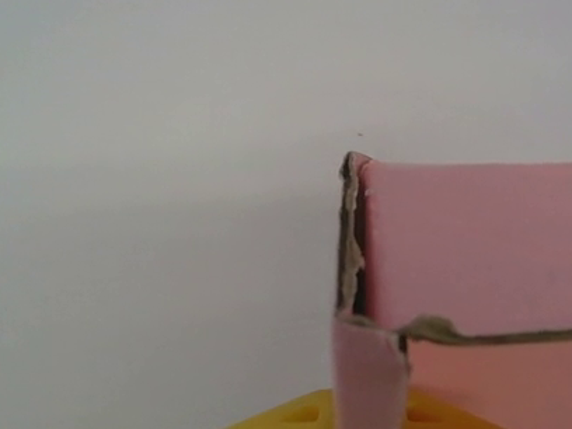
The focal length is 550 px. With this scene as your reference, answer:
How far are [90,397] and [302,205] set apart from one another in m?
0.134

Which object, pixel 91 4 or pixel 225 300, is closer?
pixel 225 300

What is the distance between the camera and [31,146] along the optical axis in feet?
1.014

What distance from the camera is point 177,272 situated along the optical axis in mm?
262

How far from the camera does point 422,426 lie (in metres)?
0.074

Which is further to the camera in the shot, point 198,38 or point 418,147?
point 198,38

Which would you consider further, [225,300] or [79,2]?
[79,2]

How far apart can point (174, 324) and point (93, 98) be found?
0.532 ft

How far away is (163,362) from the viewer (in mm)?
234

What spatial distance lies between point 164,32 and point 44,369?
244 mm

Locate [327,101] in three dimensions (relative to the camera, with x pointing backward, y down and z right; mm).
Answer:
(-348, -71, 27)

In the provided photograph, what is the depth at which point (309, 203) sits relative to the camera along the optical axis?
293 mm

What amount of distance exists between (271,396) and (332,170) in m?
0.134

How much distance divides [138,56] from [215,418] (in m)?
0.244

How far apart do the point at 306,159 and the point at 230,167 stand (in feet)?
0.141

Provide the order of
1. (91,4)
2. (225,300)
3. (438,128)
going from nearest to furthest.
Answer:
(225,300), (438,128), (91,4)

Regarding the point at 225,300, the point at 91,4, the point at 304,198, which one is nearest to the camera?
the point at 225,300

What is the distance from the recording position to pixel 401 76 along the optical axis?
1.216 ft

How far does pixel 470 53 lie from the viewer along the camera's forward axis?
0.394m

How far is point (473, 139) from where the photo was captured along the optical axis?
0.333 metres

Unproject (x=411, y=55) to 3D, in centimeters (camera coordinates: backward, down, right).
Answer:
(-38.8, -11.4, 9.0)

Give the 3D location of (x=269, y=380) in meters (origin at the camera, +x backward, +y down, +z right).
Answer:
(-0.230, 0.069, -0.006)

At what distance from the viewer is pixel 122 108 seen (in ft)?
1.092
